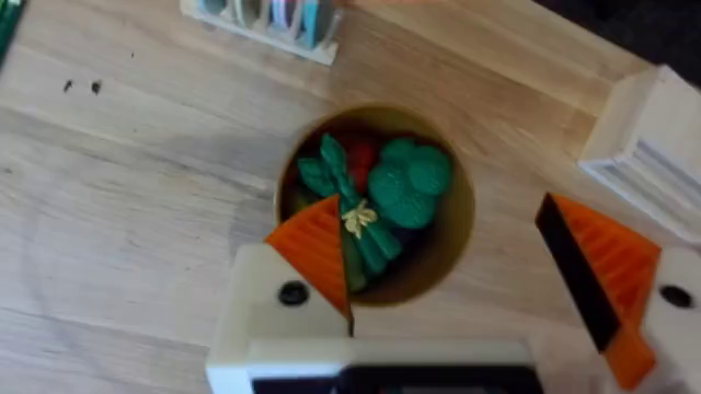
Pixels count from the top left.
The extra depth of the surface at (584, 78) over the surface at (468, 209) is sixteen centimetres.
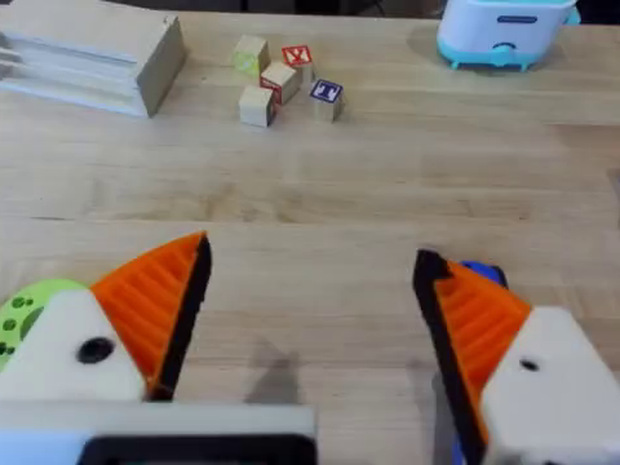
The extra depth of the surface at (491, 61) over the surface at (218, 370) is seventeen centimetres.
